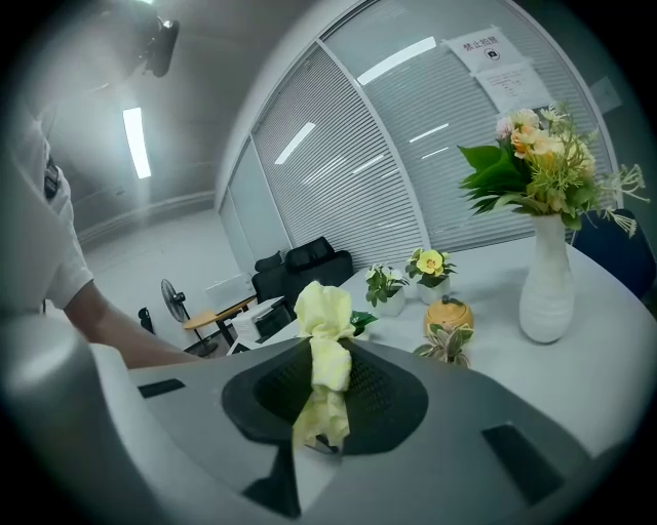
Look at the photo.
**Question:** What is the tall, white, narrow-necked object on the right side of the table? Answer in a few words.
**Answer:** A white flower vase.

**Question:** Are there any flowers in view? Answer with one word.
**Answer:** Yes

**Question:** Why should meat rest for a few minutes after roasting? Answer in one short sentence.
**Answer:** Resting helps the meat hold on to its juices when it is cut.

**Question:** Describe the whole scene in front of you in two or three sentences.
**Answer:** You are in an office-like room, facing a white table with a vase of flowers, small potted plants and a round orange-brown object on it. A pale yellow cloth is at the gripper in front of you, and a person's arm is visible on the left. Behind the table are dark office chairs, a standing fan and large glass panels with blinds.

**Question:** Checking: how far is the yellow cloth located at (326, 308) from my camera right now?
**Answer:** 0.4 ft

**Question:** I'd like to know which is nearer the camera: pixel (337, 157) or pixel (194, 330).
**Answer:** pixel (337, 157)

